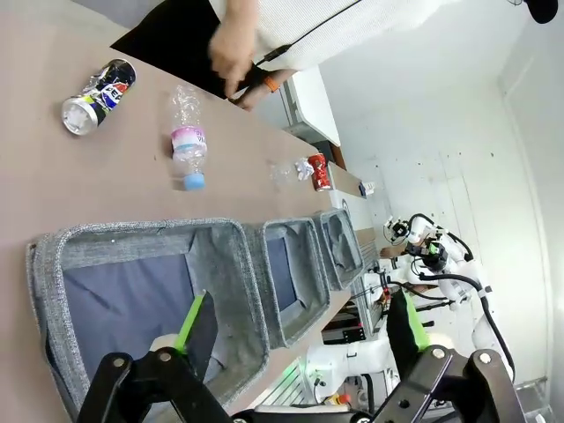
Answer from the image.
Input: For this photo, is the point at column 134, row 333 or the point at column 340, row 100 closer to the camera?
A. the point at column 134, row 333
B. the point at column 340, row 100
Output: A
Input: For this photo, is the point at column 47, row 408 or the point at column 408, row 77 closer to the camera?
A. the point at column 47, row 408
B. the point at column 408, row 77
Output: A
Input: For this photo, is the point at column 494, row 268 or the point at column 285, row 394 closer to the camera?
A. the point at column 285, row 394
B. the point at column 494, row 268
Output: A
